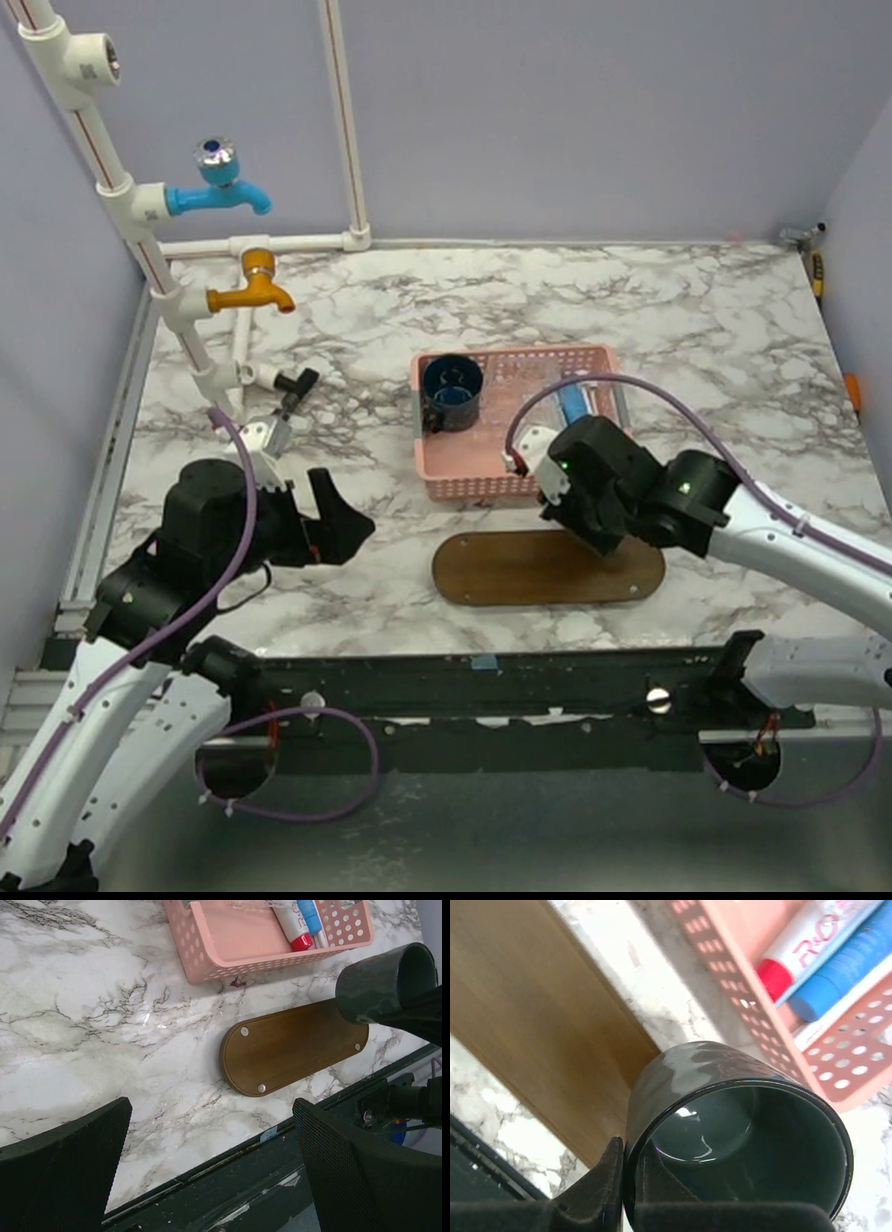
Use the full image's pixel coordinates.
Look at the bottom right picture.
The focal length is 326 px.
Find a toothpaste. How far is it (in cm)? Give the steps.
Location: (804, 945)
Endpoints: (793, 917), (831, 954)
Apparent span = sqrt((831 - 793)^2 + (954 - 917)^2) = 53 px
Actual span ≈ 3.8 cm
Distance from the camera = focal length * actual span / apparent span = 326 * 3.8 / 53 = 23.4 cm
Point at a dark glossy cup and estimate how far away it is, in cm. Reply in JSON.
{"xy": [746, 1124], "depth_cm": 19.8}
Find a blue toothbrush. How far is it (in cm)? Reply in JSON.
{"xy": [853, 962], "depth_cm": 23.3}
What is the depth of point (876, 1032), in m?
0.232
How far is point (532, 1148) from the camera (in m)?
0.271
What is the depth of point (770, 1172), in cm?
16.8
